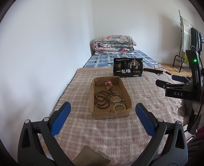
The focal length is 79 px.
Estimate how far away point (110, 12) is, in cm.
122.0
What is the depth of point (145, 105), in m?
0.344
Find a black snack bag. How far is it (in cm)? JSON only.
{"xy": [128, 67], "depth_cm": 56.7}
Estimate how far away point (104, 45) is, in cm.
120.8
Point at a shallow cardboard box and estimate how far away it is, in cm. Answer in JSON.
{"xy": [127, 93], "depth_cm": 35.3}
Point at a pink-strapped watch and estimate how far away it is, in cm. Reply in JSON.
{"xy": [109, 84], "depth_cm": 43.6}
